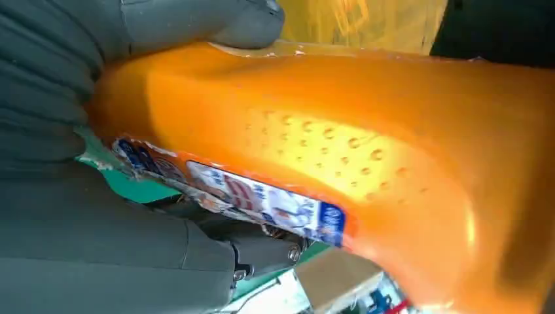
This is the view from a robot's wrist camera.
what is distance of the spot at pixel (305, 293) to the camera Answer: 75.7 centimeters
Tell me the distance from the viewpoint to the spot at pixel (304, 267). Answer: 78.7 centimeters
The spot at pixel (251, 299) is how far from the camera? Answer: 75.4 centimeters
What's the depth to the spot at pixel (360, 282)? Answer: 74.0 centimeters
